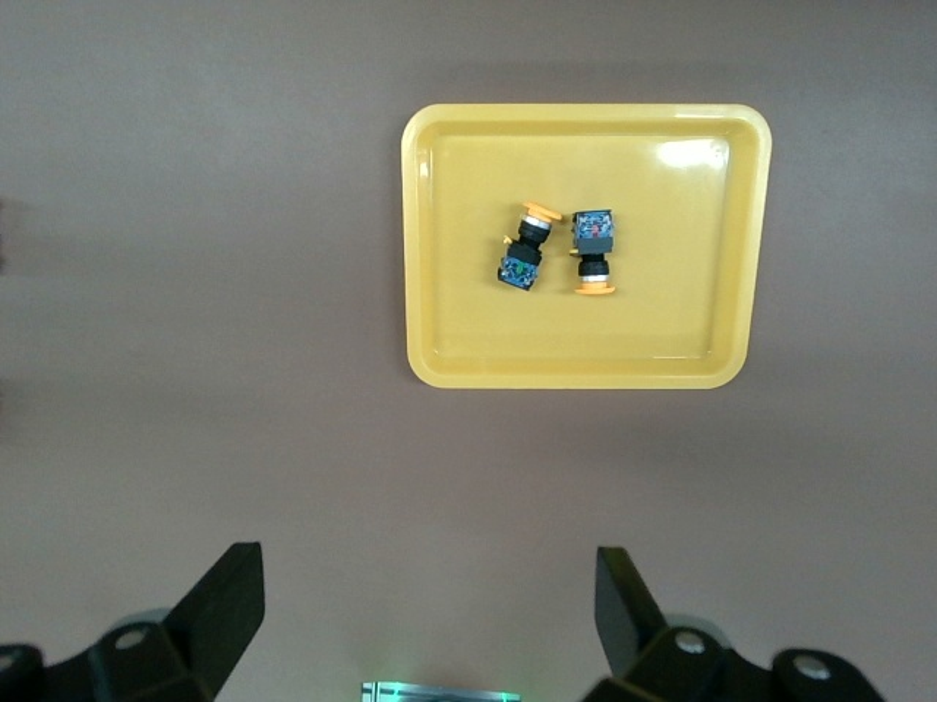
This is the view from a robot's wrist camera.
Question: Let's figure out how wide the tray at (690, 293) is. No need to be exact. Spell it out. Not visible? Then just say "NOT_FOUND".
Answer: Thirty-four centimetres.

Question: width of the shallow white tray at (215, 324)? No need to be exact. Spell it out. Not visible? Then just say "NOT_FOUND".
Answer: NOT_FOUND

